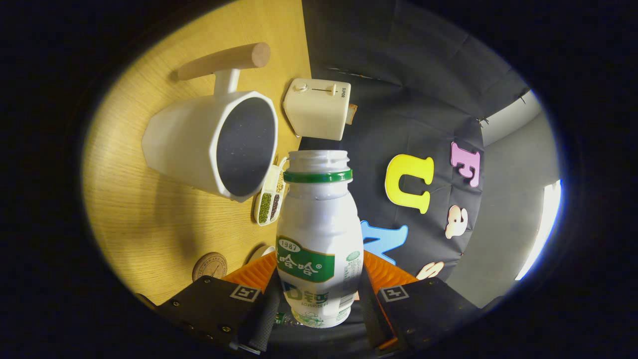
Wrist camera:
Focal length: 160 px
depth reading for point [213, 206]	22.3 centimetres
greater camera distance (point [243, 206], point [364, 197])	Point [364, 197]
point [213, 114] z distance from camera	6.4 centimetres
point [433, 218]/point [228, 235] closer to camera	Point [228, 235]
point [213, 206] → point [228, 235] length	9.2 centimetres
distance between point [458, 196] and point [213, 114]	125.8 centimetres
